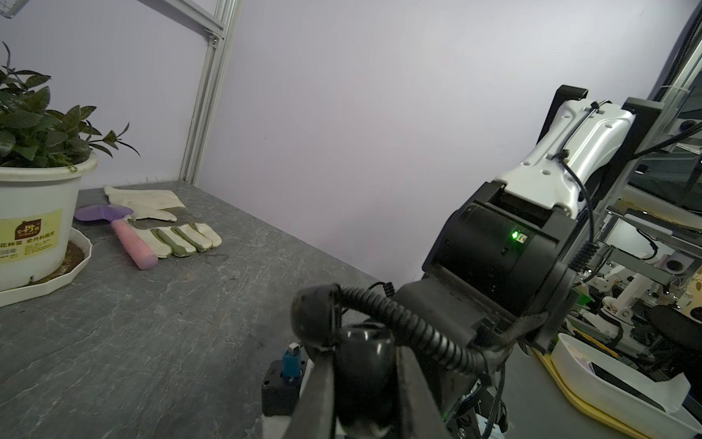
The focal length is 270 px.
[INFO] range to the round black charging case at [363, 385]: 8.0 centimeters.
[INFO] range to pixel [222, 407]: 28.3 centimeters.
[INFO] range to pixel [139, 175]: 66.7 centimeters.
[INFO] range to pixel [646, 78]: 56.1 centimeters.
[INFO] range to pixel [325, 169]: 73.5 centimeters.
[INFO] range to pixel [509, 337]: 14.0 centimeters.
